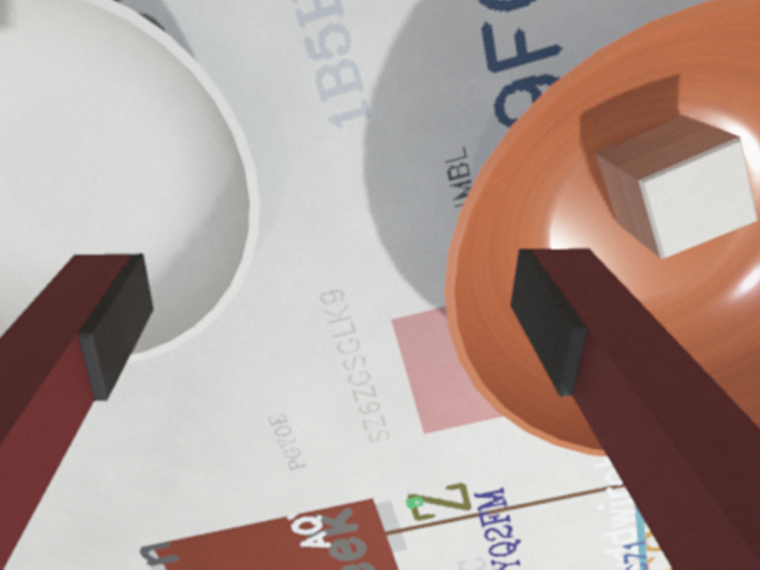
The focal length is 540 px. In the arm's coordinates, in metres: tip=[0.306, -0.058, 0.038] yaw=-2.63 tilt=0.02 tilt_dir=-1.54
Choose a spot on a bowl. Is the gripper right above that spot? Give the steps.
Bowl: pixel (573, 208)
Spot straight below the gripper: (327, 158)
Offset right in the image ≈ 0.088 m
Offset up in the image ≈ -0.019 m
Image right, in the arm's axes = (cos(yaw), sin(yaw)) = (cos(-2.63), sin(-2.63)) = (-0.872, -0.490)
Image up, in the arm's axes = (-sin(yaw), cos(yaw)) = (0.490, -0.872)
Move = offset right × image right + offset up × image up = 0.088 × (-0.872, -0.490) + (-0.019) × (0.490, -0.872) = (-0.086, -0.027) m
Target = tip + move = (0.306, -0.058) + (-0.086, -0.027) = (0.220, -0.085) m
Distance to move = √((-0.086)² + (-0.027)²) = 0.090 m
Lined up (within 0.02 m)? 0.090 ≥ 0.02, so no
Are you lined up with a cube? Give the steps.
Cube: pixel (678, 184)
Spot straight below the gripper: (327, 158)
Offset right in the image ≈ 0.103 m
Offset up in the image ≈ 0.001 m
Image right, in the arm's axes = (cos(yaw), sin(yaw)) = (cos(-2.63), sin(-2.63)) = (-0.872, -0.490)
Image up, in the arm's axes = (-sin(yaw), cos(yaw)) = (0.490, -0.872)
Move = offset right × image right + offset up × image up = 0.103 × (-0.872, -0.490) + 0.001 × (0.490, -0.872) = (-0.089, -0.051) m
Target = tip + move = (0.306, -0.058) + (-0.089, -0.051) = (0.217, -0.109) m
Distance to move = √((-0.089)² + (-0.051)²) = 0.103 m
Lined up (within 0.02 m)? 0.103 ≥ 0.02, so no
